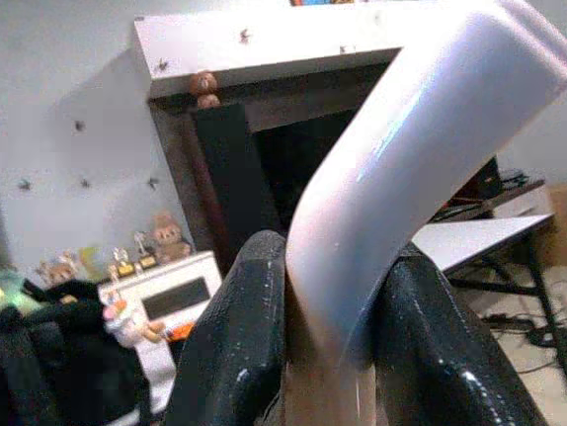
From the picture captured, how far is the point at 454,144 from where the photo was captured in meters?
0.064

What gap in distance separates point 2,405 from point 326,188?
2.230 ft

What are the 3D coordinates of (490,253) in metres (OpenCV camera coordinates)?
(0.496, 0.097, 0.946)

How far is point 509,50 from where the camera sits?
63 mm

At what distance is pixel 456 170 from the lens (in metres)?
0.066

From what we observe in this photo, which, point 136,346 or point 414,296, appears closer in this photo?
point 414,296

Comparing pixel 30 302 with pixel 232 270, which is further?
pixel 30 302

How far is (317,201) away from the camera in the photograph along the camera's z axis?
7.2cm

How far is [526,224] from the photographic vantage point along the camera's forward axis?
1016 mm

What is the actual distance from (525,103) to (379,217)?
0.099 ft

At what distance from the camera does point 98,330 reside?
0.698 m

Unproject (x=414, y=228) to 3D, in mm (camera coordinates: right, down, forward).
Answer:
(23, 3, 69)

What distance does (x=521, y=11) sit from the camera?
6.5 cm

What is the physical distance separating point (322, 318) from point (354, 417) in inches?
1.03

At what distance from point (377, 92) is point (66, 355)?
0.689 m

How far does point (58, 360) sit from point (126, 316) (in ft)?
0.440

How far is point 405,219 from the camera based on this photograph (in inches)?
2.66

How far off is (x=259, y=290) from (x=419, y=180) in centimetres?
3.2

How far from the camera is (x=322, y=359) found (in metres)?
0.076

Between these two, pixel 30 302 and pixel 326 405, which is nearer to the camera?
pixel 326 405

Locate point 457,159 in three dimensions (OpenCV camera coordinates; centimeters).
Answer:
(2.9, -0.9, 6.5)
